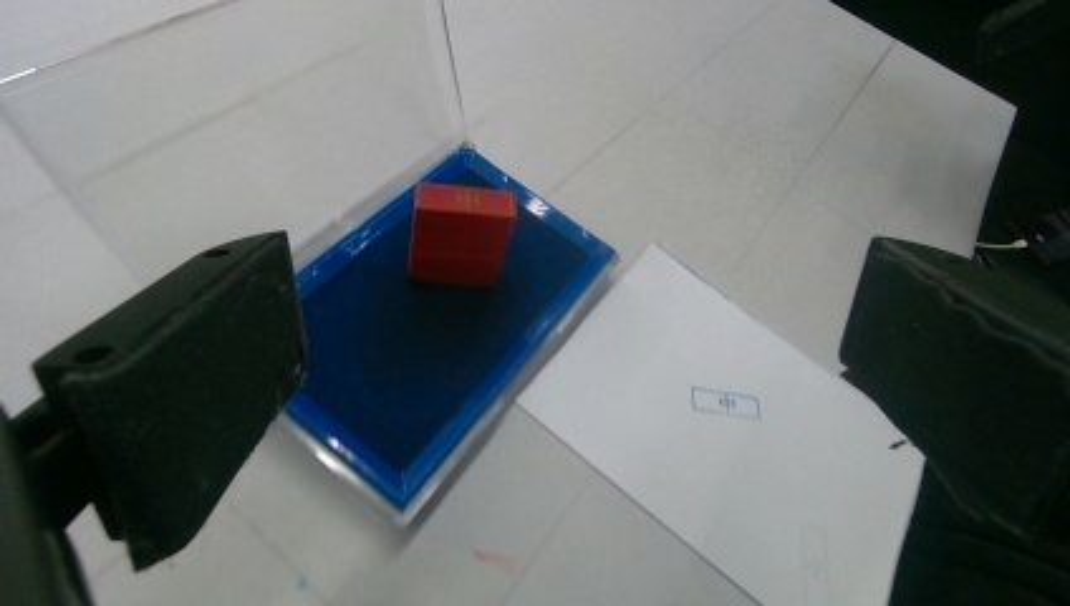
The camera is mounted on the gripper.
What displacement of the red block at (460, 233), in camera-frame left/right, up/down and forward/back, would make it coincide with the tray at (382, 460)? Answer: Left: 2.2 centimeters, down: 7.1 centimeters and back: 1.3 centimeters
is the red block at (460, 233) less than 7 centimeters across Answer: Yes
